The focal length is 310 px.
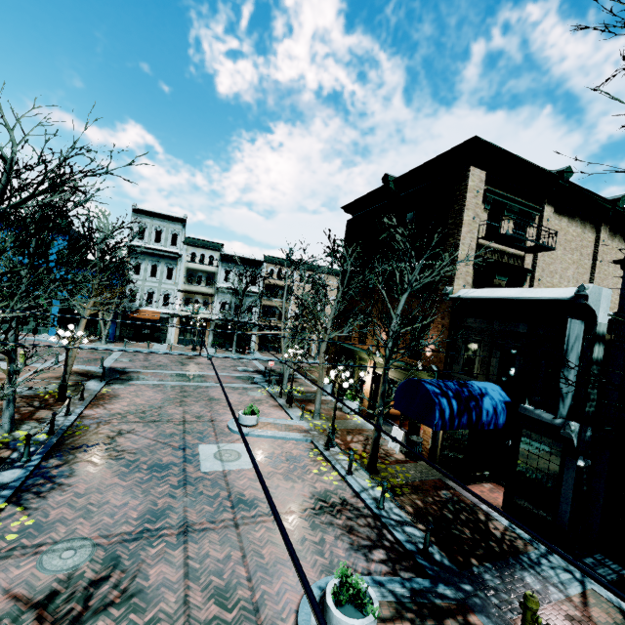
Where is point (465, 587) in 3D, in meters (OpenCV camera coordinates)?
(3.59, 6.46, 7.35)

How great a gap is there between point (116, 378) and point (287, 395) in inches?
438

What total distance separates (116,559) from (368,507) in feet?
22.8

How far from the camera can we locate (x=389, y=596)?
684 centimetres

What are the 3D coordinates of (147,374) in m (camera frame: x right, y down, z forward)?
(-11.64, 4.39, 22.11)

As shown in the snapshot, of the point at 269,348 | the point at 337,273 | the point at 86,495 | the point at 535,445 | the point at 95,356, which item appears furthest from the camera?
the point at 337,273

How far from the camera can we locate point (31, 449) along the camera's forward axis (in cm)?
1057

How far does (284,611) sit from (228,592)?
1.25 metres

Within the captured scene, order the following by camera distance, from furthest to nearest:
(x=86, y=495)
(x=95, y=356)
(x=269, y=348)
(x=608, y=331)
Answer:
(x=269, y=348), (x=95, y=356), (x=608, y=331), (x=86, y=495)

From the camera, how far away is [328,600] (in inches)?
235

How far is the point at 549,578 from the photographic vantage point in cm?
798

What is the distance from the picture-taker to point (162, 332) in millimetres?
34656

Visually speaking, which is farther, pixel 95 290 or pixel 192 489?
pixel 95 290

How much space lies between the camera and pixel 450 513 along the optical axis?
10266 millimetres

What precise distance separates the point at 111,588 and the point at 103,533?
1.72 meters

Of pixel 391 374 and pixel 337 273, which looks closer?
pixel 391 374

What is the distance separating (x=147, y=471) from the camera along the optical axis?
10.5 metres

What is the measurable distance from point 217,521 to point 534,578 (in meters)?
8.32

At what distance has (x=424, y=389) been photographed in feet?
31.7

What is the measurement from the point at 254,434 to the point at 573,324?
41.2 ft

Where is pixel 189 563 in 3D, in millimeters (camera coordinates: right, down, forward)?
(-2794, 5733, 7125)

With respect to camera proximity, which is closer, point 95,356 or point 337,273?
point 95,356

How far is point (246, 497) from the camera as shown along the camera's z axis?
9.81 metres
